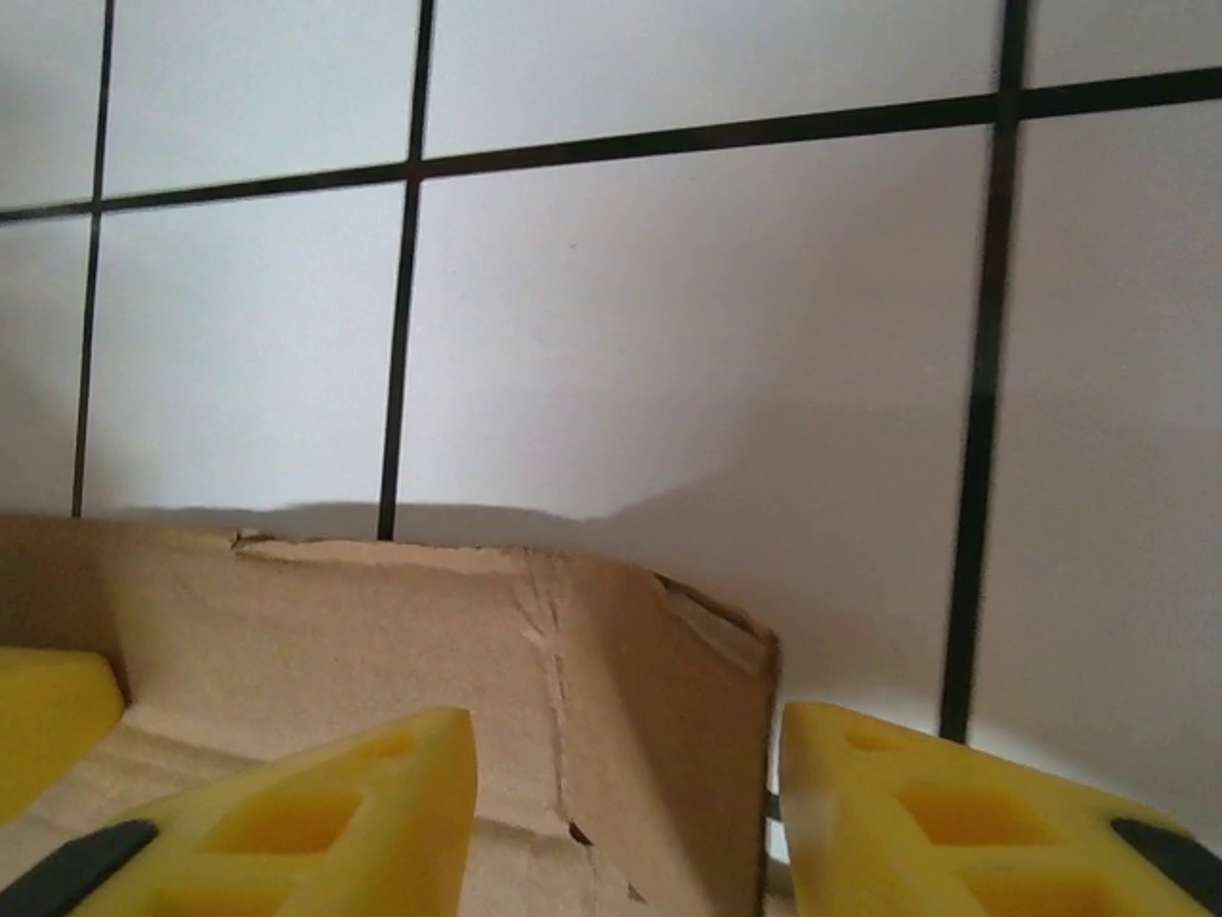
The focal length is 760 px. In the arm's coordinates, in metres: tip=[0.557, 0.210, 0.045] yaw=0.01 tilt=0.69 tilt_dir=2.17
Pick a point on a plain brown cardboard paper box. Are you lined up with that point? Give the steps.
Plain brown cardboard paper box: at (617, 688)
Spot straight below the gripper: (692, 705)
Offset right in the picture ≈ -0.013 m
Offset up in the picture ≈ 0.002 m
Picture right, in the arm's axes = (cos(yaw), sin(yaw)) = (cos(0.01), sin(0.01)) = (1.000, 0.010)
Picture up, in the arm's axes = (-sin(yaw), cos(yaw)) = (-0.010, 1.000)
Move = offset right × picture right + offset up × picture up = -0.013 × (1.000, 0.010) + 0.002 × (-0.010, 1.000) = (-0.013, 0.002) m
Goal = tip + move = (0.557, 0.210) + (-0.013, 0.002) = (0.544, 0.212) m
Length of the move = √((-0.013)² + 0.002²) = 0.013 m
Lined up (within 0.02 m)? 0.013 < 0.02, so yes
